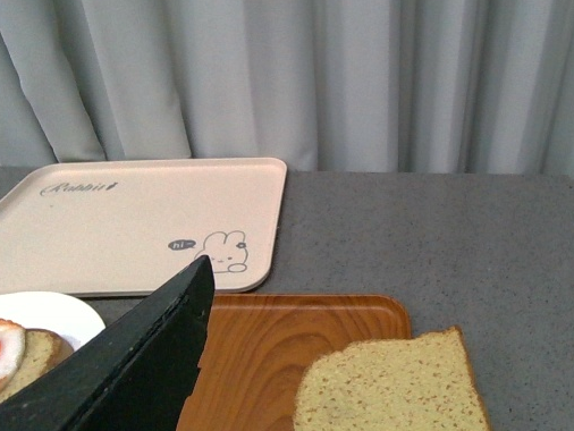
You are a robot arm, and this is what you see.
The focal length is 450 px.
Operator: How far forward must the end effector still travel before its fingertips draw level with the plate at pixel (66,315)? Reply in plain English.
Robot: The approach-axis offset between the TCP and the plate at pixel (66,315) is 0.216 m.
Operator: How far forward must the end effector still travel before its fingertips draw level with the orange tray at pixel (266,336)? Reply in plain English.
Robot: The approach-axis offset between the TCP and the orange tray at pixel (266,336) is 0.211 m.
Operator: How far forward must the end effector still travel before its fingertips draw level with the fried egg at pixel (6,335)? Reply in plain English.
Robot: The approach-axis offset between the TCP and the fried egg at pixel (6,335) is 0.178 m.
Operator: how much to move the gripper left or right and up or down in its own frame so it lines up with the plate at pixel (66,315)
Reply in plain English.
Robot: The alignment correction needed for the plate at pixel (66,315) in the tool frame is 0.278 m left and 0.264 m down.
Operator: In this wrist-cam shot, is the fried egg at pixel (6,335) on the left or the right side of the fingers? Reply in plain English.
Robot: Horizontally, the fried egg at pixel (6,335) is offset from the gripper to the left.
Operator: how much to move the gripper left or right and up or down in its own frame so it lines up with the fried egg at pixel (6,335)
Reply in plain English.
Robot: The in-plane displacement from the gripper axis to the fried egg at pixel (6,335) amounts to 0.301 m left and 0.243 m down.
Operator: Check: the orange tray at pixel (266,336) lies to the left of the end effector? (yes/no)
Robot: Yes
